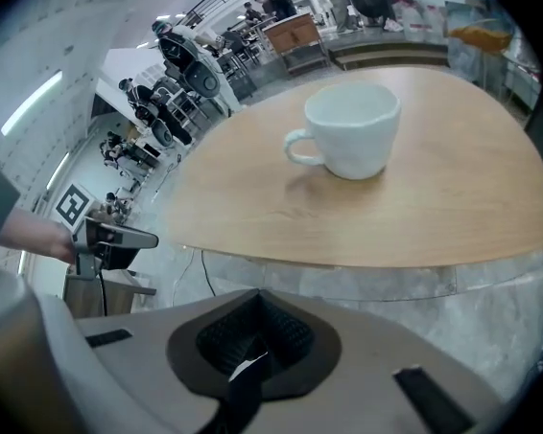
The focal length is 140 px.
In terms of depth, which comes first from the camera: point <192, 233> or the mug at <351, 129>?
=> the mug at <351, 129>
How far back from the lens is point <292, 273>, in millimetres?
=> 642 mm
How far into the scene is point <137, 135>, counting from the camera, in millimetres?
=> 2569 mm
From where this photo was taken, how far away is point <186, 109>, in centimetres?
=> 250.8 cm
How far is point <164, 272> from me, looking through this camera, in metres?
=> 1.107 m
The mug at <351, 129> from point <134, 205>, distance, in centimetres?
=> 461.5 cm
